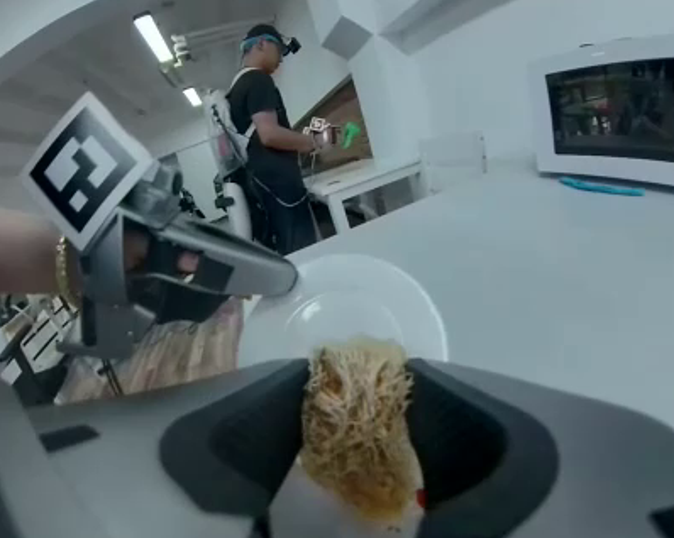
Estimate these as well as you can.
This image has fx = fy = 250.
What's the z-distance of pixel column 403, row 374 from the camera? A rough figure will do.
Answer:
0.1 m
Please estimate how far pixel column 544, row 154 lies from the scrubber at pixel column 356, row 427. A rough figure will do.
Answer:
0.6 m
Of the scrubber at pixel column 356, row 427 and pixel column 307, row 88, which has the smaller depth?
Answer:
The scrubber at pixel column 356, row 427
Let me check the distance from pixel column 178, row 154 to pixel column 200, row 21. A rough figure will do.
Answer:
3.3 m
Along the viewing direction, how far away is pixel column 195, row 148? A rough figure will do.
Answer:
5.1 m
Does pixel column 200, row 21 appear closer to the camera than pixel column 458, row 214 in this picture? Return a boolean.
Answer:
False
